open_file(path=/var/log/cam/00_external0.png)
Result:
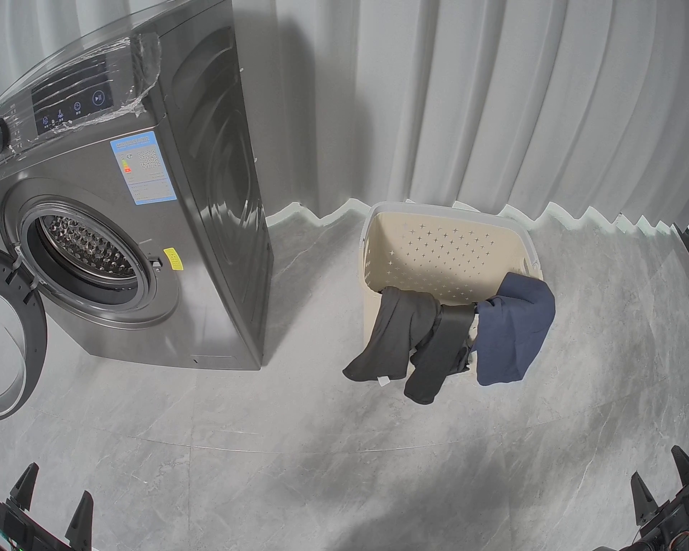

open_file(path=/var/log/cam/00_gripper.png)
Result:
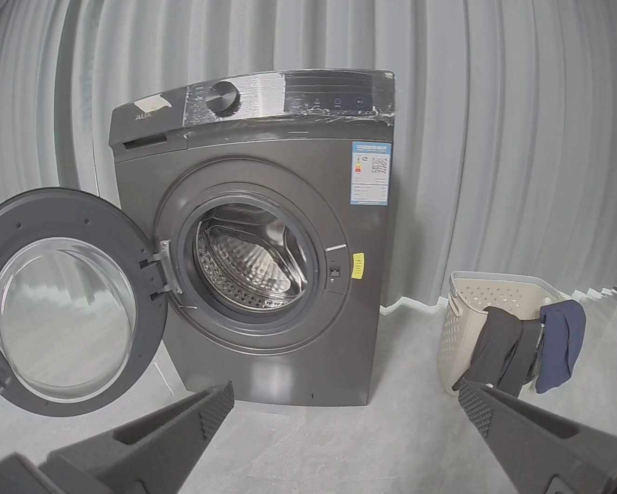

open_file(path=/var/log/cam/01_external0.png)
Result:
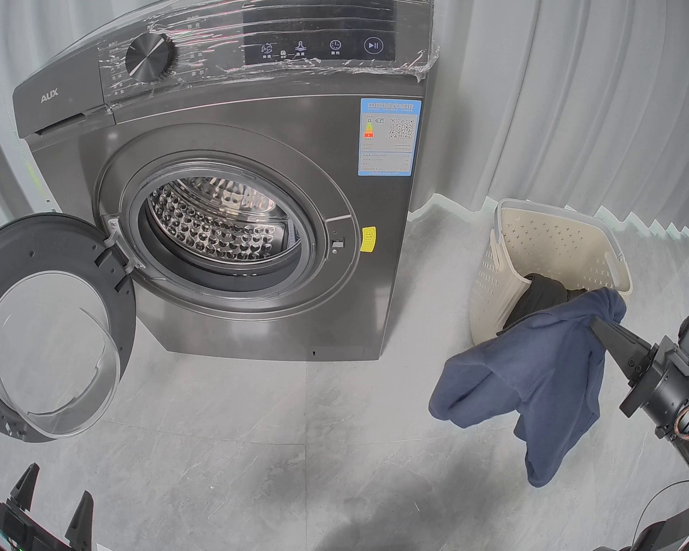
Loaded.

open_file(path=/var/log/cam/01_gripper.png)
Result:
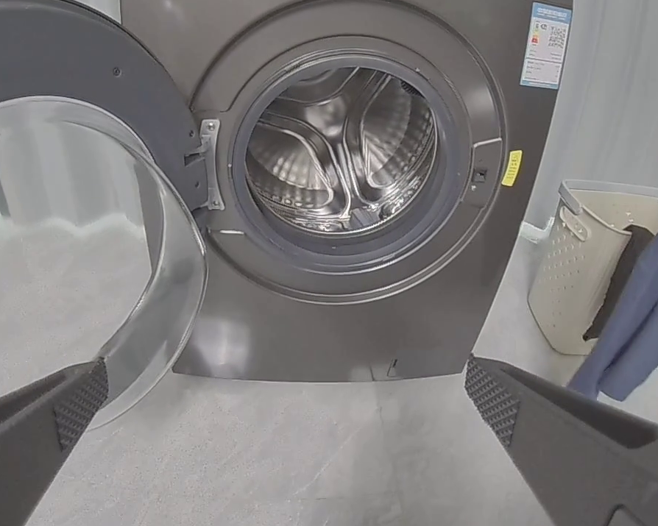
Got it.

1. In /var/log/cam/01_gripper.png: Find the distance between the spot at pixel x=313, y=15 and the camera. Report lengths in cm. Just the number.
38.4
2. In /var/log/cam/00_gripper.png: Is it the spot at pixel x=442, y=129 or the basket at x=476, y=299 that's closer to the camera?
basket at x=476, y=299
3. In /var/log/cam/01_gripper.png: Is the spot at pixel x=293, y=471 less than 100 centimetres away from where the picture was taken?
yes
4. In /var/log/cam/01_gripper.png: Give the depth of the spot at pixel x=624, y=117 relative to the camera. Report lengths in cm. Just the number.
109.8
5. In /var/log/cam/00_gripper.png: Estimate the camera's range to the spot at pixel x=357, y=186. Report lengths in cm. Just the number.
41.5
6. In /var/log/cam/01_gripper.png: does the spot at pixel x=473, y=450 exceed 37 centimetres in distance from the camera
yes
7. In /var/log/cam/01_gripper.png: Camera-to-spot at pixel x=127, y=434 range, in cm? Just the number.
63.3
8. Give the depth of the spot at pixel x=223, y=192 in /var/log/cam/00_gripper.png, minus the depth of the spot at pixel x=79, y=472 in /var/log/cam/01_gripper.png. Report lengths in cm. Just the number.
-9.5
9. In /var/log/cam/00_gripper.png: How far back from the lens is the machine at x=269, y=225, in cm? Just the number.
76.2
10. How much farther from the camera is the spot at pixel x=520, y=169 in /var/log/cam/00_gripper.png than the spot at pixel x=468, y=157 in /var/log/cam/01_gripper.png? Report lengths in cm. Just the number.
30.6
